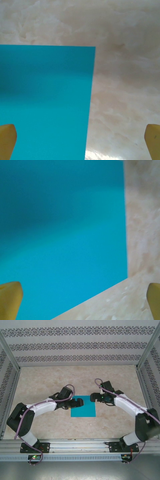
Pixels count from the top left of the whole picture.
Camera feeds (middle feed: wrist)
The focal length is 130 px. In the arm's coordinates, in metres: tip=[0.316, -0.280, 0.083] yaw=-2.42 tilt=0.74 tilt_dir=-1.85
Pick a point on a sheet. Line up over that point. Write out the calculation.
Sheet: pixel (52, 236)
Going straight down, the gripper lands at: (47, 267)
Offset right in the picture ≈ 0.006 m
Offset up in the picture ≈ 0.034 m
Picture right, in the arm's axes = (cos(yaw), sin(yaw)) = (cos(-2.42), sin(-2.42)) = (-0.751, -0.661)
Picture up, in the arm's axes = (-sin(yaw), cos(yaw)) = (0.661, -0.751)
Move = offset right × picture right + offset up × picture up = 0.006 × (-0.751, -0.661) + 0.034 × (0.661, -0.751) = (0.018, -0.030) m
Target = tip + move = (0.316, -0.280) + (0.018, -0.030) = (0.334, -0.310) m
Length of the move = √(0.018² + (-0.030)²) = 0.035 m
Lined up already (within 0.02 m)? 0.035 ≥ 0.02, so no
